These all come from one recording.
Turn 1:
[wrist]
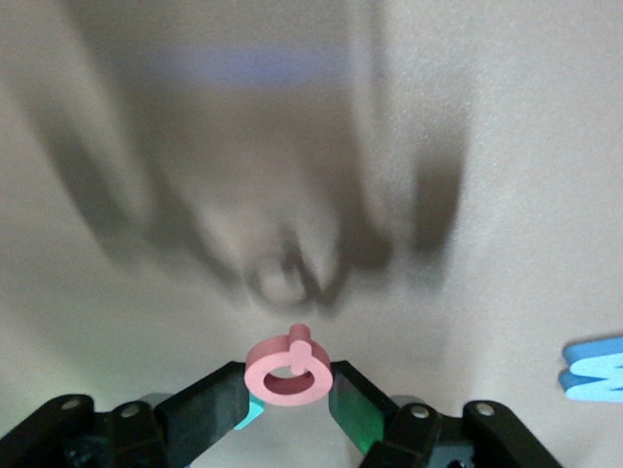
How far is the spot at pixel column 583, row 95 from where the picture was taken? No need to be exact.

4 in

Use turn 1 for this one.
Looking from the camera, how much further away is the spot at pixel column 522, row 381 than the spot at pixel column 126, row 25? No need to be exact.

3 in

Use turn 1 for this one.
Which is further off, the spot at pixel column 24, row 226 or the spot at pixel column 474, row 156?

the spot at pixel column 24, row 226

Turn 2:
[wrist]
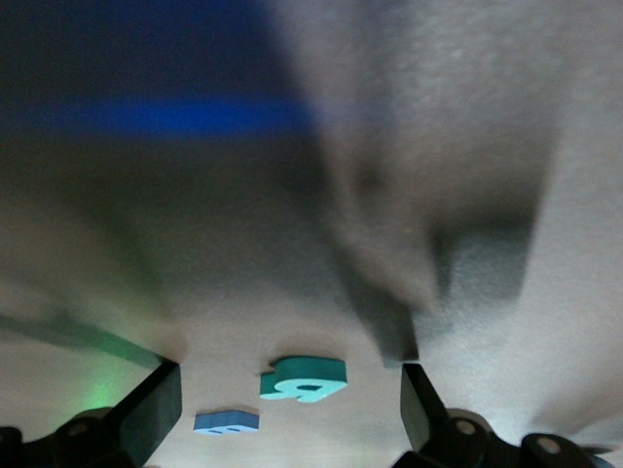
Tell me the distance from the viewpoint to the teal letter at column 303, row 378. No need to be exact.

5 in

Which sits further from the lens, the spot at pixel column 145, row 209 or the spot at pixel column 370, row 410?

the spot at pixel column 370, row 410

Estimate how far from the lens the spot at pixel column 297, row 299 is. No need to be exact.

4 in

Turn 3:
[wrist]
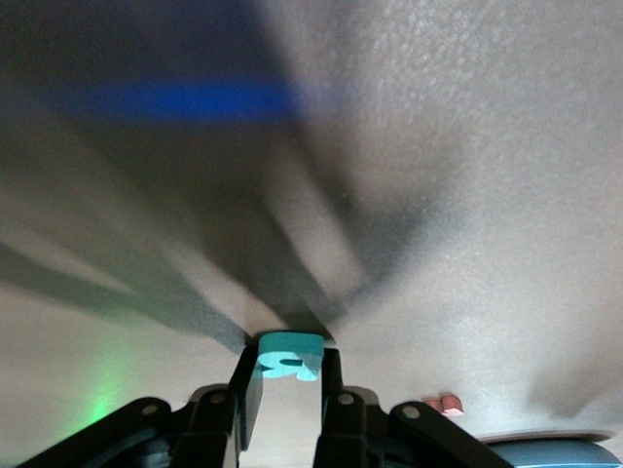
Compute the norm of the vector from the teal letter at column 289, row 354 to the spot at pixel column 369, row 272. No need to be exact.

2 in

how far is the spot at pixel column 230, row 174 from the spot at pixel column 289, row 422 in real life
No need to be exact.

11 in

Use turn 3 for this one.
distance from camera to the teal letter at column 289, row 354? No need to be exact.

6 in

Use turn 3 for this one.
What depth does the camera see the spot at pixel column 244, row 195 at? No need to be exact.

3 in

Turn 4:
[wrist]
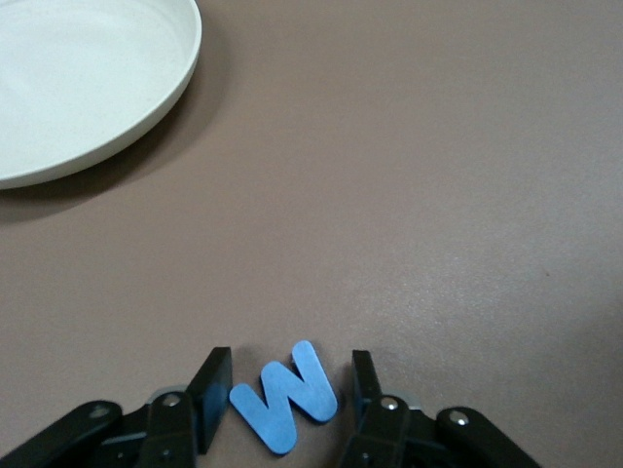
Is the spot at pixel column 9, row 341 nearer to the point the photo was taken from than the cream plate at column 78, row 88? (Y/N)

Y

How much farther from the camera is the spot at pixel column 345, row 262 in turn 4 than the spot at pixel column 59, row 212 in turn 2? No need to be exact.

5 in

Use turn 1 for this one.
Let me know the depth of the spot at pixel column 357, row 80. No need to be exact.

4 in

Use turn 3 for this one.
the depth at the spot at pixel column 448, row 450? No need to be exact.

4 in

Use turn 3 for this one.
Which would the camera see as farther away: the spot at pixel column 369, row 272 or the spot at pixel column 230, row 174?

the spot at pixel column 369, row 272

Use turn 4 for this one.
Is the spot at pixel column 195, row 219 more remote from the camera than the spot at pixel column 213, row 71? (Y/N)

N

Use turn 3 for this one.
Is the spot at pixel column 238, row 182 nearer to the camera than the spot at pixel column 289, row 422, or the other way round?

the spot at pixel column 238, row 182

